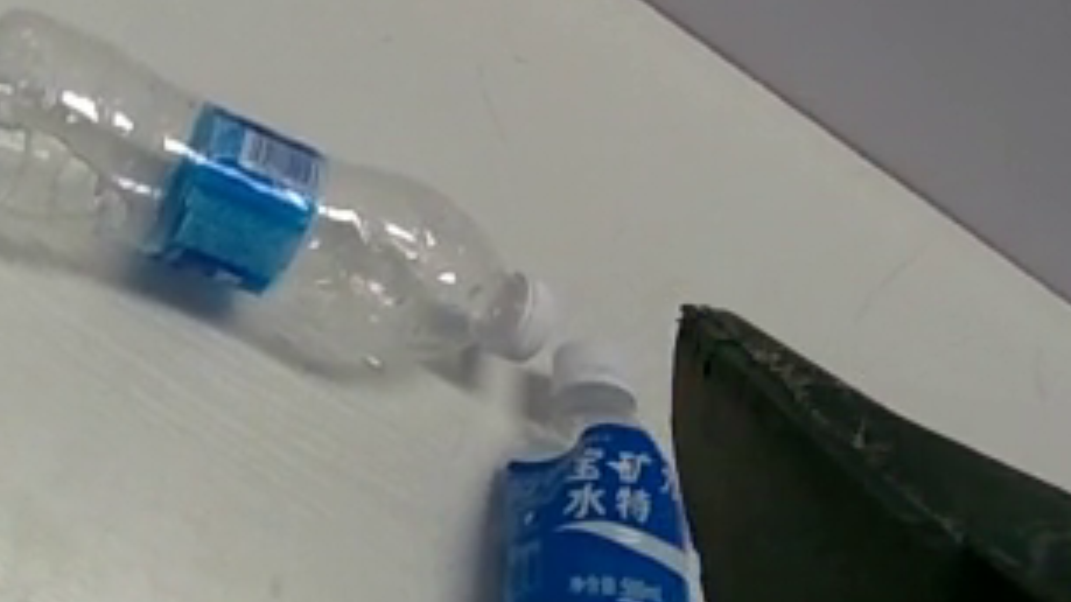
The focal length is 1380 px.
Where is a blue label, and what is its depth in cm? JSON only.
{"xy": [246, 183], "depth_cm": 46.0}
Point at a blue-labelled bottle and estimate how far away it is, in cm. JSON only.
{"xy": [75, 155], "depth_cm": 46.8}
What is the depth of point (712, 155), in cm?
65.5
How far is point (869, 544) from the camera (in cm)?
9.2
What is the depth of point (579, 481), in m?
0.475
